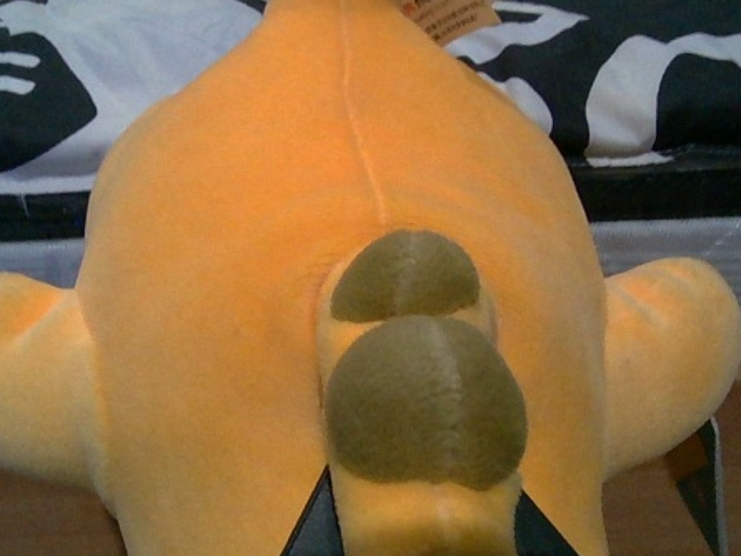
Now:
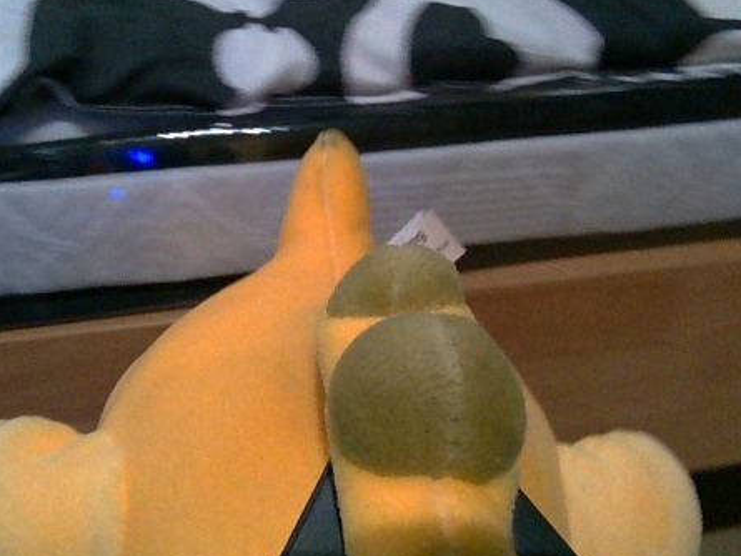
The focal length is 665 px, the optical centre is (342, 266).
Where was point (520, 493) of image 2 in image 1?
on the gripper
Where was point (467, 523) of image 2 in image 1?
on the gripper
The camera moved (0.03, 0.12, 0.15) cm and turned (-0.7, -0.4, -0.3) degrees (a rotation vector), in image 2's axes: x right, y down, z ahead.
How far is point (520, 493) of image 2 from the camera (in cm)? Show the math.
In image 1: it moves with the camera, so can't triangulate
Depth ≈ 7.6 cm
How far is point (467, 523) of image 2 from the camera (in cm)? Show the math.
In image 1: it moves with the camera, so can't triangulate
Depth ≈ 6.5 cm
